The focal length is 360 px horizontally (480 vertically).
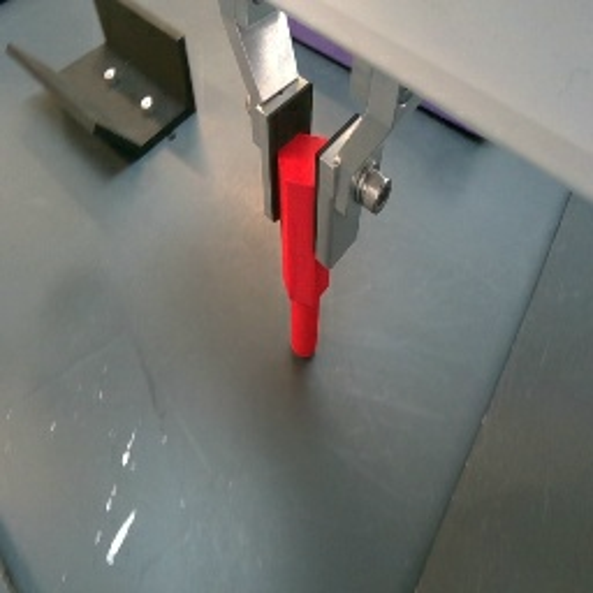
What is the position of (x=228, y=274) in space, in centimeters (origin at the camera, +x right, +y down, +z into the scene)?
(-4.0, -1.1, 23.5)

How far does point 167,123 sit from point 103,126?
5.5 cm

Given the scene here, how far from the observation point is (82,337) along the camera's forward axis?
215 millimetres

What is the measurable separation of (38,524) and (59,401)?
0.047 meters

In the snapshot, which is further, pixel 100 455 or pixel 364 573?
pixel 100 455

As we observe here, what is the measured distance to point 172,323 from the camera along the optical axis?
22.0cm

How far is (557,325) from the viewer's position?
7.64 inches

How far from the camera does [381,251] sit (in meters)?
0.244

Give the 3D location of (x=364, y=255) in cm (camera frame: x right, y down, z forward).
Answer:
(5.0, -2.0, 24.3)

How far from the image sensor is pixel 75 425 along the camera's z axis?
0.193 metres

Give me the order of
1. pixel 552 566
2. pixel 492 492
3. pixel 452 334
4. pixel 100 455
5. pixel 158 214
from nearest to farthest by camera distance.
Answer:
pixel 552 566, pixel 492 492, pixel 100 455, pixel 452 334, pixel 158 214

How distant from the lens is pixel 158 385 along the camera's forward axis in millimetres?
203

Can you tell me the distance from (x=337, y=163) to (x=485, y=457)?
0.131 metres

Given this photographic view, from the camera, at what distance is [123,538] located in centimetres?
17.0

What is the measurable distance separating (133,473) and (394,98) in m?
0.175

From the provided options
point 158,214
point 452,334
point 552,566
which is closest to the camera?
point 552,566

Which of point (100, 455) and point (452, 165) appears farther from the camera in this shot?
point (452, 165)

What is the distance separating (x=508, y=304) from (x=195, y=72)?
29.4 cm

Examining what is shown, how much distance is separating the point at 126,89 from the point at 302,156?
24.0 cm

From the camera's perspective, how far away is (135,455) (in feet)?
0.611

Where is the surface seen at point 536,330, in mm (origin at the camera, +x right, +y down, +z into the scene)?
(138, 14, 201)

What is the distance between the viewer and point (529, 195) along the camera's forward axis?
268 mm

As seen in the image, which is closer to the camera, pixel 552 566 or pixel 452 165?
pixel 552 566
